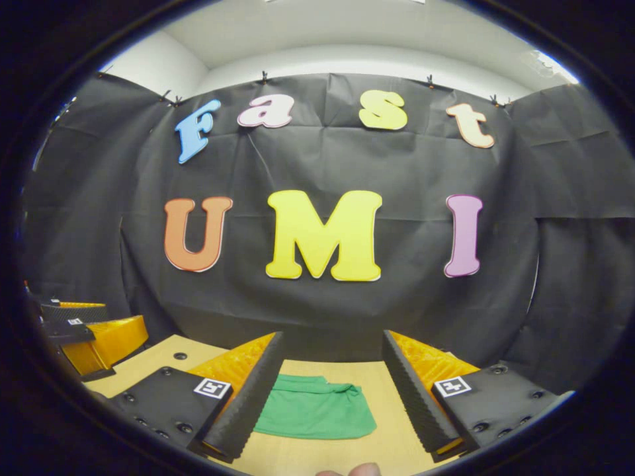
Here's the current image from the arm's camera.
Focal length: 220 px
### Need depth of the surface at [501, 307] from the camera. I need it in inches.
21 inches

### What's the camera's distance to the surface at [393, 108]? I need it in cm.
69 centimetres

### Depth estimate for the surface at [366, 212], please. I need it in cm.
63 centimetres

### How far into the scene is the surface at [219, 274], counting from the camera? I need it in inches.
26 inches

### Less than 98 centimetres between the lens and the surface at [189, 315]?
yes

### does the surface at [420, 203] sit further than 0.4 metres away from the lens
yes

